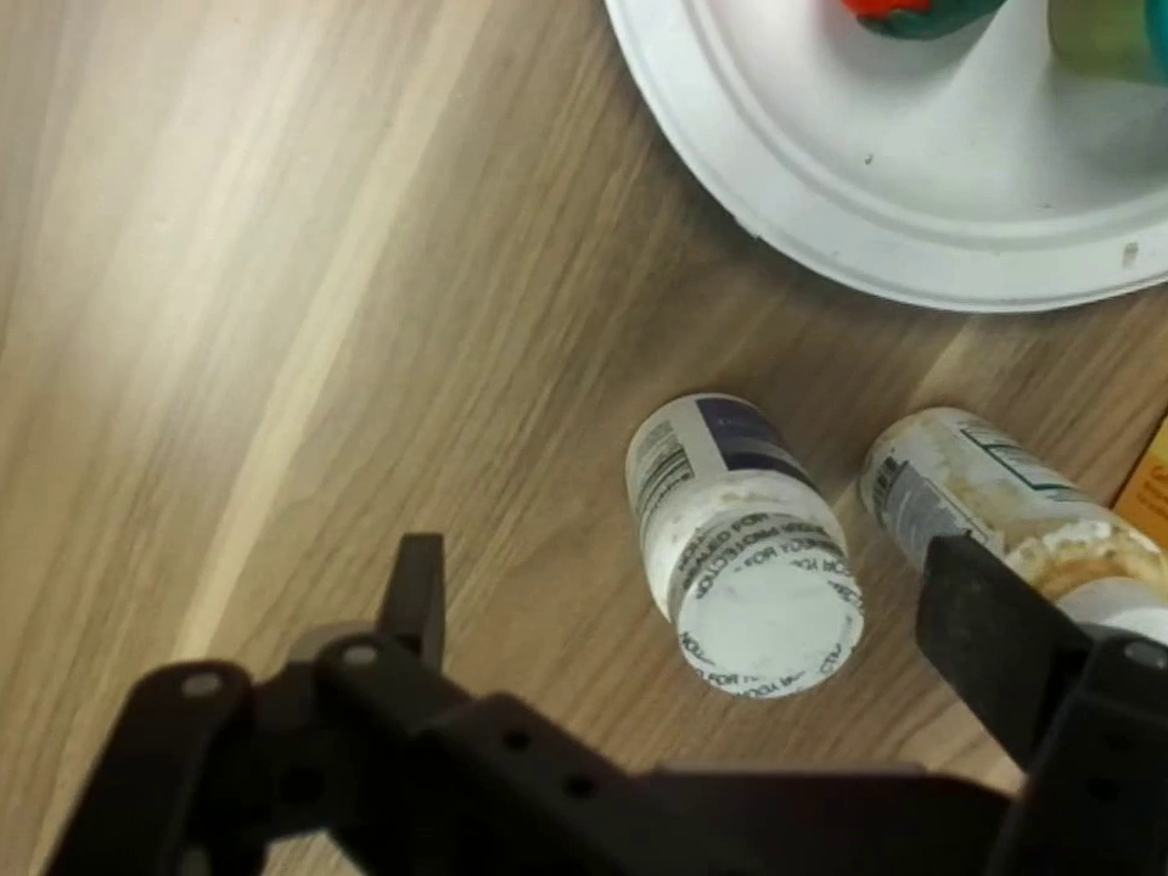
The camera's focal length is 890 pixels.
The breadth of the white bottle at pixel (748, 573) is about 4.3 cm.
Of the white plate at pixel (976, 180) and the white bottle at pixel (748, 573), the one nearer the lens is the white bottle.
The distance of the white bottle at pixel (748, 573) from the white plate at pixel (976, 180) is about 12.5 cm.
